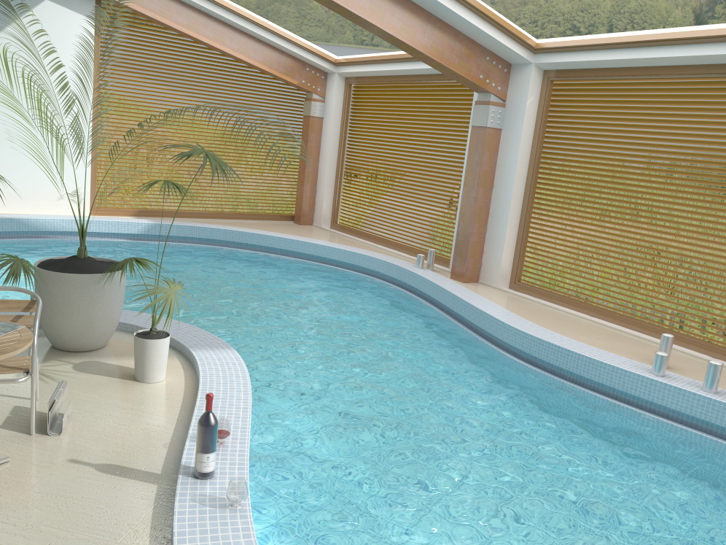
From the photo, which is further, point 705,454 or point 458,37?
point 458,37

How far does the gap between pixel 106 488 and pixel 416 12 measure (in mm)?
6523

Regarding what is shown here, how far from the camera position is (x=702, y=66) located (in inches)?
271

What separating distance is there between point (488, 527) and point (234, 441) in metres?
1.53

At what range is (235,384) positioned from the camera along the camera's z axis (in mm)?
4461

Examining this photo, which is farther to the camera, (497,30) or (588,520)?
(497,30)

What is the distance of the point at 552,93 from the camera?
351 inches

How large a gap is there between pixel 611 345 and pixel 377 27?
445 cm

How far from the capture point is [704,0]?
13741 millimetres

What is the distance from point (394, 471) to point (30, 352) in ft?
7.77

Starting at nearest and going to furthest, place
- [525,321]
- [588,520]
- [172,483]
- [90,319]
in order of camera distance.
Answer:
1. [172,483]
2. [588,520]
3. [90,319]
4. [525,321]

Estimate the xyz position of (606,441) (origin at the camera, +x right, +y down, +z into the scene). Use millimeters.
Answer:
(1903, 1318, 5062)

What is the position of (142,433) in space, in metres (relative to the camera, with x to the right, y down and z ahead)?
(-1.30, 0.94, 3.80)

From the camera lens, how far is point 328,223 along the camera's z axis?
522 inches

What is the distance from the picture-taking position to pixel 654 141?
7.66 meters

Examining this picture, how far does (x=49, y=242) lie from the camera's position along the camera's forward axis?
33.0ft

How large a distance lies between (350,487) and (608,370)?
3103mm

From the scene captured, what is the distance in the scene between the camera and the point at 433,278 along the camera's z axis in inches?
352

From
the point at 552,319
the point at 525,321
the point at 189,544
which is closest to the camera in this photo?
the point at 189,544

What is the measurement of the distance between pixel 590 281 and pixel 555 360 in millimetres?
9979

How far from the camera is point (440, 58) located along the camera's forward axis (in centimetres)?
814

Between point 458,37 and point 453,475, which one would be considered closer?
point 453,475

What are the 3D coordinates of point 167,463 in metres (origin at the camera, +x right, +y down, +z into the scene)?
(-1.06, 1.03, 3.49)
